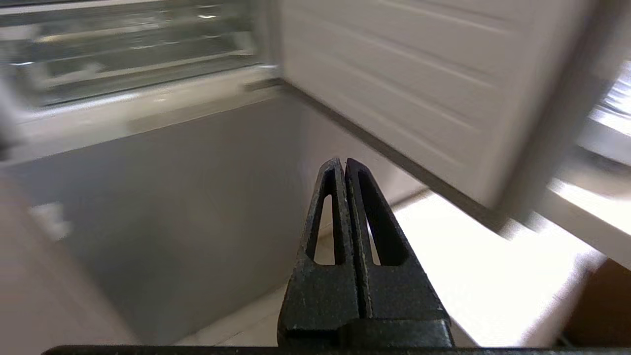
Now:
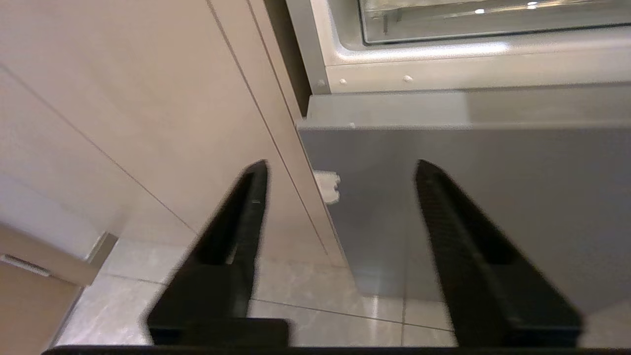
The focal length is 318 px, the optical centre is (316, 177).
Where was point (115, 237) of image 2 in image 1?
out of view
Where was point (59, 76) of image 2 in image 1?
out of view
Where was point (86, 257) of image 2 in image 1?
out of view
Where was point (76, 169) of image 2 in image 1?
out of view
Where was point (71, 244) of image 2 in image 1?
out of view
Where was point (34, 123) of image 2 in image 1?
out of view
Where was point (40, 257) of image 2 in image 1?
out of view
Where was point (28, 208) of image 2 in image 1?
out of view
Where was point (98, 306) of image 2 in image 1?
out of view
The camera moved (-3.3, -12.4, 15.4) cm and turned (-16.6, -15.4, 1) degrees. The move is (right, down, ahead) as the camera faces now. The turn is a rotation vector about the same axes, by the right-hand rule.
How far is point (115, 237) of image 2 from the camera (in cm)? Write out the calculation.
Match in image 1: out of view, so can't triangulate
Estimated depth ≈ 134.7 cm
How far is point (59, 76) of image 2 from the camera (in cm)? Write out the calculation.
Match in image 1: out of view, so can't triangulate
Estimated depth ≈ 53.1 cm
